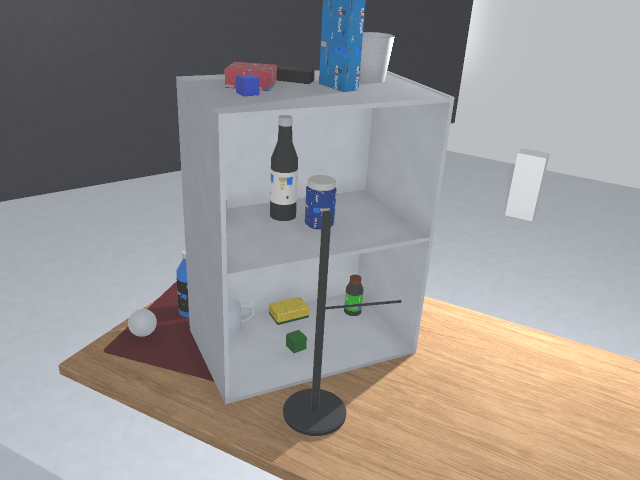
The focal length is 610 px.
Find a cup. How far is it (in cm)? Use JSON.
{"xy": [375, 56], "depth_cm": 124.9}
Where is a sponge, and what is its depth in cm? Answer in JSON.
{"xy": [288, 310], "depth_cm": 154.1}
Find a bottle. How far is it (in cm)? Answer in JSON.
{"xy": [354, 295], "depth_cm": 156.1}
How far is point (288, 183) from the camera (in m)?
1.329
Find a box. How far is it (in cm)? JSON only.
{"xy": [295, 74], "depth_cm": 123.4}
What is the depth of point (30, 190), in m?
4.391
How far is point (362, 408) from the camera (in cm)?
129.5
